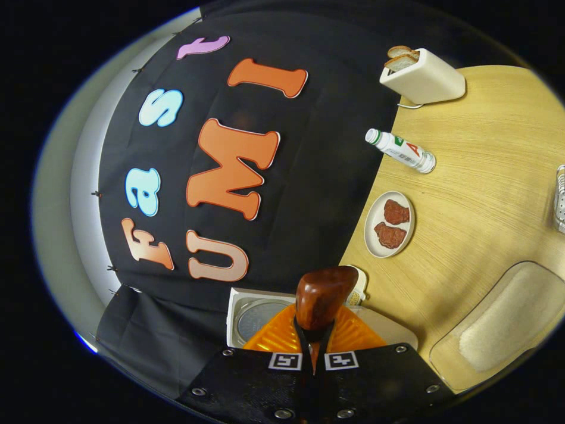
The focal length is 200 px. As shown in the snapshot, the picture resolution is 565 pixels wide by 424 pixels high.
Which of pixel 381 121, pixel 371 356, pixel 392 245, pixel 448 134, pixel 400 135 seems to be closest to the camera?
pixel 371 356

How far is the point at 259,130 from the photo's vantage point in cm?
61.5

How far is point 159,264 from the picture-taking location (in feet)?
2.750

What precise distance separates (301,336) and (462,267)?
36.4cm

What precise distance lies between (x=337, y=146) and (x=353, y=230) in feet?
1.317

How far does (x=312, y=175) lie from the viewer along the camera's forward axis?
68.1cm

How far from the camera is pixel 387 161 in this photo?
22.54 inches

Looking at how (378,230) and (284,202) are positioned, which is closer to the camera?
(378,230)

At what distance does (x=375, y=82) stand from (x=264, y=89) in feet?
1.444

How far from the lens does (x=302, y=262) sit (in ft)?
2.732

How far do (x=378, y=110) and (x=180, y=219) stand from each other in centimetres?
94.7

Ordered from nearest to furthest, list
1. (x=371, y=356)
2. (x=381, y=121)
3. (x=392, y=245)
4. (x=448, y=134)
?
(x=371, y=356), (x=448, y=134), (x=392, y=245), (x=381, y=121)

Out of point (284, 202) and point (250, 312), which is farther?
point (284, 202)

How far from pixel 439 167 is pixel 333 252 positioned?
1.986ft

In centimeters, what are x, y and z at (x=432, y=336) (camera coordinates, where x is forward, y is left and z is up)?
(22.1, -30.4, -30.6)

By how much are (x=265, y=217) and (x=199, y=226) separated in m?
0.287

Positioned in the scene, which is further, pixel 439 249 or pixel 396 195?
pixel 396 195

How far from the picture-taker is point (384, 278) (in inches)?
18.42

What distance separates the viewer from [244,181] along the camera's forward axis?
2.239ft

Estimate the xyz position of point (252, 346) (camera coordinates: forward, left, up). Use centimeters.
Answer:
(7.5, 1.9, -7.8)

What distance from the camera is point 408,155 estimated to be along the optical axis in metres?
0.337

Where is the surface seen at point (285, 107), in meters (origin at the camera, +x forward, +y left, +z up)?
(0.584, 0.004, 0.420)

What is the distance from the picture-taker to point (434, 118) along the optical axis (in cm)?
33.9
